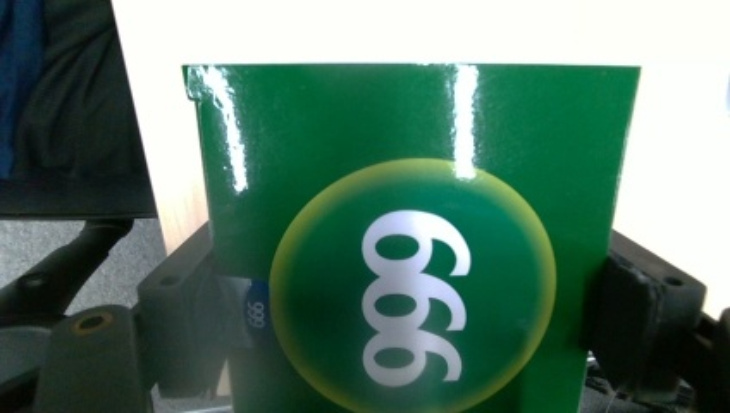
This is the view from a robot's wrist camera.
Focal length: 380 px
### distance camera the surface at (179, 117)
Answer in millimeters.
Roughly 295 mm.

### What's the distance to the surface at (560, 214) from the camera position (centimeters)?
Maybe 7.1 cm.

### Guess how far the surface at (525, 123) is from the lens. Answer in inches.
The depth is 2.6 in.

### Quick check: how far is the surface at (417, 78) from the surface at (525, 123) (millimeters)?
Roughly 21 mm.

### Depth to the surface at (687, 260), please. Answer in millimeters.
370 mm.

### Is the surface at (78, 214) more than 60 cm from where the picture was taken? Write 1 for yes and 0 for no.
0

